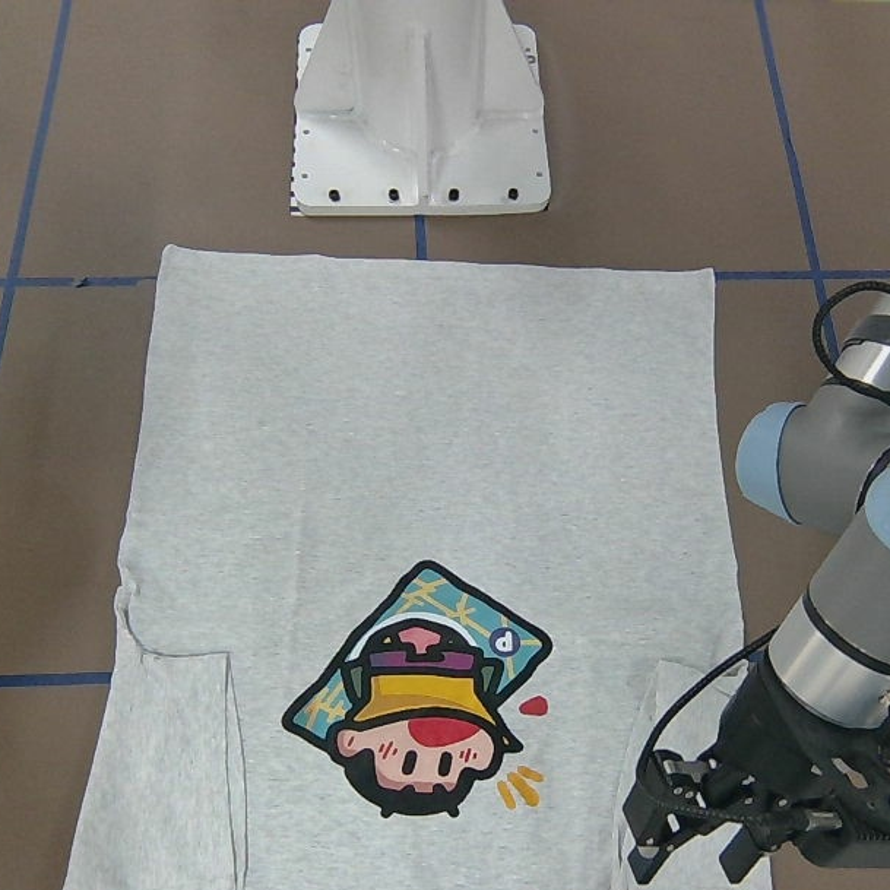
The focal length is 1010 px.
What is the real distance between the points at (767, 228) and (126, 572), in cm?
71.9
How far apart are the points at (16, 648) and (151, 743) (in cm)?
14.7
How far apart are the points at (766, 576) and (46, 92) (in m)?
0.90
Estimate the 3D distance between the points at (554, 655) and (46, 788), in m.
0.41
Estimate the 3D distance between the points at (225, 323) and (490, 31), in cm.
38.0
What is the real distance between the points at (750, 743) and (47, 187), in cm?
88.6
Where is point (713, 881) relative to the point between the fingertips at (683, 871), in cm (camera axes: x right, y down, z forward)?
4.3, 4.4, 10.8
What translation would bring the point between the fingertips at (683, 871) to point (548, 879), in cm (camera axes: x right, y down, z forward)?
-8.3, 4.0, 10.3
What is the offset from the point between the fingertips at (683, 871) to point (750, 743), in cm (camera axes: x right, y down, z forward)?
1.9, -10.5, -10.0
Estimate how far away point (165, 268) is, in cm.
98.5
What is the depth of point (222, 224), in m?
1.02
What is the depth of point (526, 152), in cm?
106.1
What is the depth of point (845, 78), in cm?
114.1
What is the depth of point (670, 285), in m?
1.01
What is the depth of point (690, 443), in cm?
93.3
